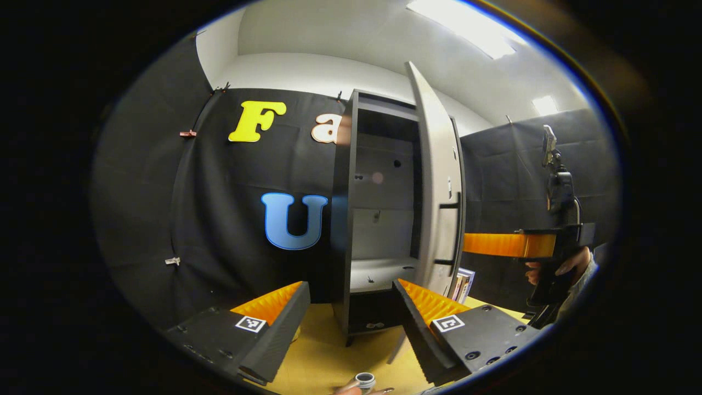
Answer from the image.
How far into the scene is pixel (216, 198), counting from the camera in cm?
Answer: approx. 67.4cm
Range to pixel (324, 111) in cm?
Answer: approx. 95.6cm
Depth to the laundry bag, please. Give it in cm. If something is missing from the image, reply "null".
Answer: null
